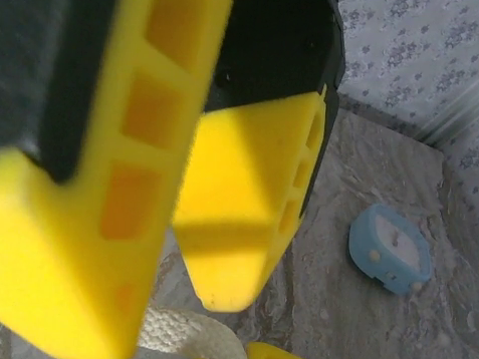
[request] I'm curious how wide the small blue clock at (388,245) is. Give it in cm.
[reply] Approximately 10.1 centimeters.
